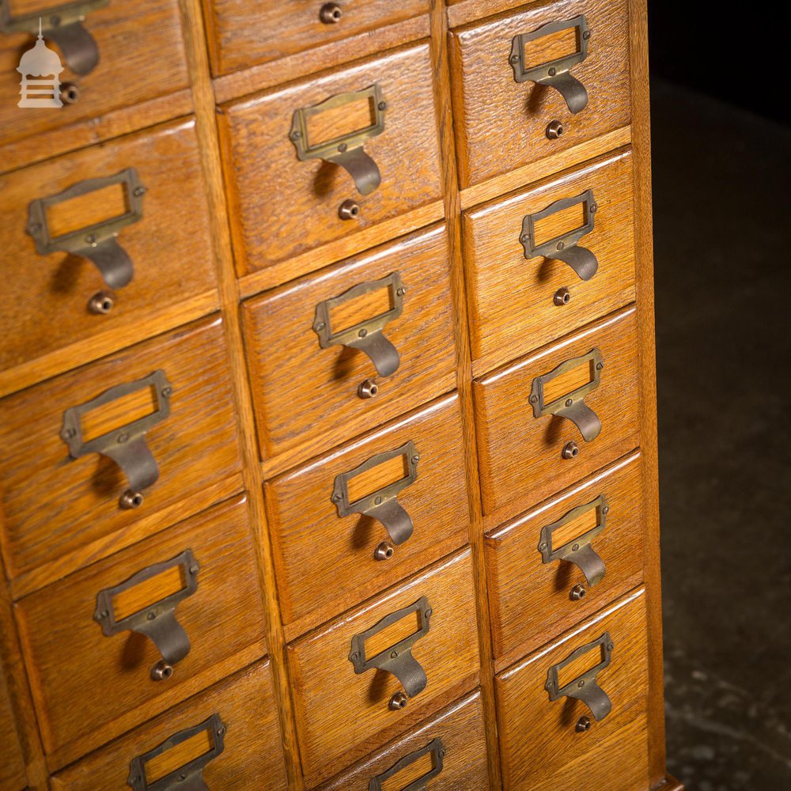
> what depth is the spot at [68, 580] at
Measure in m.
1.242 metres
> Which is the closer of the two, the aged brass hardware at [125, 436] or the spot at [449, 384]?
the aged brass hardware at [125, 436]
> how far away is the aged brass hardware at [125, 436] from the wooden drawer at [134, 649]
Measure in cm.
14.9 centimetres
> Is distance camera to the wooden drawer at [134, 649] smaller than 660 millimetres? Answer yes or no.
no
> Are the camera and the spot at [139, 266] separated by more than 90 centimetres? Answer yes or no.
yes
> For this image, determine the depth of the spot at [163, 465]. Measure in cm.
126.4 centimetres
